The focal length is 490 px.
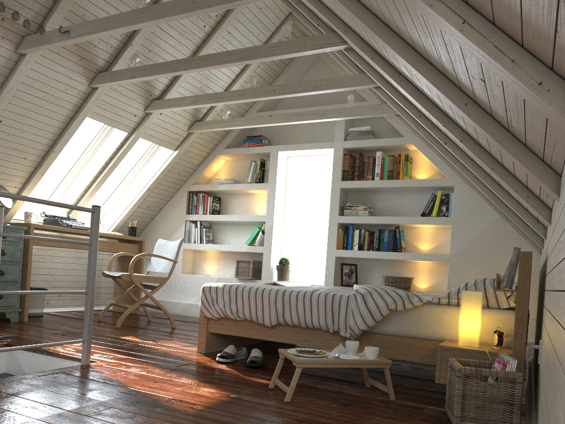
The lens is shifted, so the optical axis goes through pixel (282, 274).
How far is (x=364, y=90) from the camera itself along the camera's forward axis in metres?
4.54

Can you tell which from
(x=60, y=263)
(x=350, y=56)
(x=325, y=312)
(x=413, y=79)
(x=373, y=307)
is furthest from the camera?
(x=60, y=263)

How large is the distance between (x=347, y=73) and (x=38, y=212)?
326 cm

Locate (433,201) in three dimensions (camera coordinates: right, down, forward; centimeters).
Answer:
(132, -64, 426)

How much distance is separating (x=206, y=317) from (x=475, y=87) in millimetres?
2204

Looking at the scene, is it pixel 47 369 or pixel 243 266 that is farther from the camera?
pixel 243 266

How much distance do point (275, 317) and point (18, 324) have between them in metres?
2.26

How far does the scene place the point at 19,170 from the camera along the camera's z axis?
399cm

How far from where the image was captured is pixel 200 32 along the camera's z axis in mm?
3960

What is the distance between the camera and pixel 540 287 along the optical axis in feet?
9.18

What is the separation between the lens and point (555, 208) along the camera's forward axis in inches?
57.9

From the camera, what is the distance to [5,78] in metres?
3.30

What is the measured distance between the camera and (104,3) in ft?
10.8

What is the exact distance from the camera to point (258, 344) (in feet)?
11.8

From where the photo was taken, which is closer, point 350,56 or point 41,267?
point 350,56

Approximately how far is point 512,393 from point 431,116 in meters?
1.17

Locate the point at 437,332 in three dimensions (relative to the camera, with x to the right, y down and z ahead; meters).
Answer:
(0.78, 0.29, 2.43)

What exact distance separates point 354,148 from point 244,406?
327cm

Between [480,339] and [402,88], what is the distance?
1.22 m

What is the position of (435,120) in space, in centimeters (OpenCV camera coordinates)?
(64, -65, 204)

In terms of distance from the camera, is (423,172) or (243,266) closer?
(423,172)

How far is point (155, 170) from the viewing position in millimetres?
5035

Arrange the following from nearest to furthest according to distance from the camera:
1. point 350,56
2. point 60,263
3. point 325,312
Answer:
point 325,312
point 350,56
point 60,263
